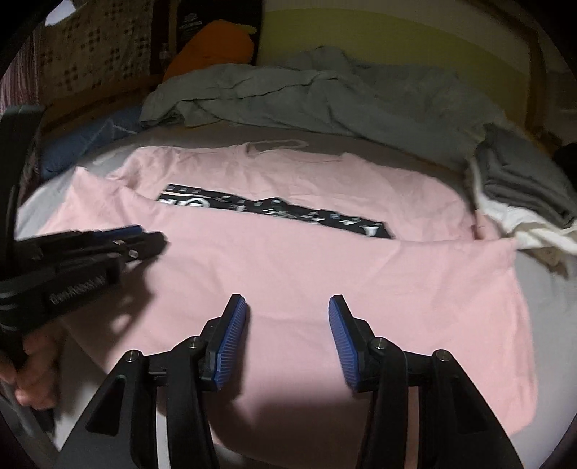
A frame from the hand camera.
Depth of point x=466, y=182 from the viewer, in inches?
11.6

Find the distance between point x=251, y=243 and the camera. [inches]
6.4

Need depth of point x=157, y=154 from the camera. [inches]
11.0

closer one? point x=199, y=139 / point x=219, y=365
point x=219, y=365

Find which of point x=139, y=136 and point x=313, y=195 lies farther from the camera.
point x=139, y=136

Measure how far point x=466, y=182 and point x=139, y=136 are from each other. [inches]
32.5

